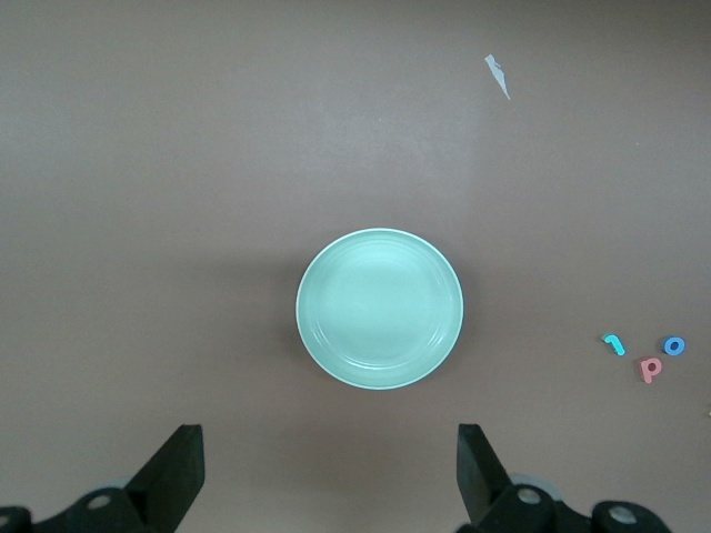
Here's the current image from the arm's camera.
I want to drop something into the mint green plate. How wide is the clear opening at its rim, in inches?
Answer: 7.3
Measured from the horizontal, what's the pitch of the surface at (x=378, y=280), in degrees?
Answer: 1
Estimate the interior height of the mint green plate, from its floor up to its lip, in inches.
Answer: 0.8
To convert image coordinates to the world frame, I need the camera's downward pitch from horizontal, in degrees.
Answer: 80
